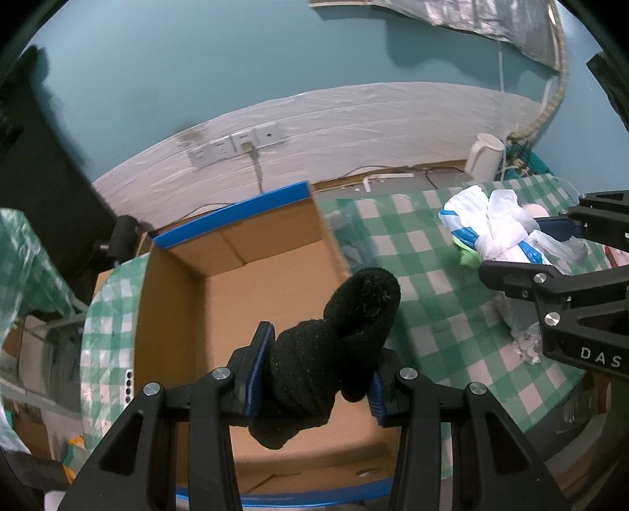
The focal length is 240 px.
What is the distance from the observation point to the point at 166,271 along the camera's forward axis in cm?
28.5

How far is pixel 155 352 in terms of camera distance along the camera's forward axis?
216 millimetres

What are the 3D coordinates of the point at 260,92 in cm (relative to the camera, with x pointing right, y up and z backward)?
(-15.9, 52.9, -58.8)

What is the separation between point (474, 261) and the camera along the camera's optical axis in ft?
0.892

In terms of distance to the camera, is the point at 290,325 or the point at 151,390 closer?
the point at 151,390

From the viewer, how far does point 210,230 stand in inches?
11.30

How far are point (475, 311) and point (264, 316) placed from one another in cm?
28.2

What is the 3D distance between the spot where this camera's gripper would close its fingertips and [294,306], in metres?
0.179

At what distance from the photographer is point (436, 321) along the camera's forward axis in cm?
25.8

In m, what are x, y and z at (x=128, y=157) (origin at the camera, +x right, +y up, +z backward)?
(-0.684, 0.401, -0.634)

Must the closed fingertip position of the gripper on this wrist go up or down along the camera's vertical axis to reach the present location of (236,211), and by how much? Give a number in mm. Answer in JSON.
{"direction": "up", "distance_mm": 99}

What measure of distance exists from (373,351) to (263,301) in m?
0.252

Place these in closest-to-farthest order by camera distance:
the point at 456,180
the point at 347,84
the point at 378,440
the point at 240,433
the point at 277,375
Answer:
the point at 277,375 → the point at 378,440 → the point at 240,433 → the point at 347,84 → the point at 456,180

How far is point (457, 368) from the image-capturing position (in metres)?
0.224

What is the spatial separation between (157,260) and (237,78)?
0.608 meters

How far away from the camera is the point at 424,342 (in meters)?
0.242

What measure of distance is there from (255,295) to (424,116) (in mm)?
865

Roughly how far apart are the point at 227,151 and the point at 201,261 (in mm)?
587

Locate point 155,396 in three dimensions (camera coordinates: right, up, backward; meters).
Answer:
(-0.052, -0.043, -0.058)

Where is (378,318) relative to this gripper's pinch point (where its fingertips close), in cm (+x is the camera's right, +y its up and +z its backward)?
(2.5, 1.4, 4.2)

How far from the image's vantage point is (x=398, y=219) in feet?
1.129

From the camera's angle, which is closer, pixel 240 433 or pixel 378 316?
pixel 378 316

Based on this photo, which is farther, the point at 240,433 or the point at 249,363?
the point at 240,433

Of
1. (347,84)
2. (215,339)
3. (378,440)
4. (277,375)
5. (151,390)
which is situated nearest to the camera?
(151,390)

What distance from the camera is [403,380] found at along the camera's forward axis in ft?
0.239

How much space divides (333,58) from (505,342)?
79.6 cm

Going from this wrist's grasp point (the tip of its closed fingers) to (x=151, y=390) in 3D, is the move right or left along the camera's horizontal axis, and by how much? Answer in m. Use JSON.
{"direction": "left", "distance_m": 0.055}
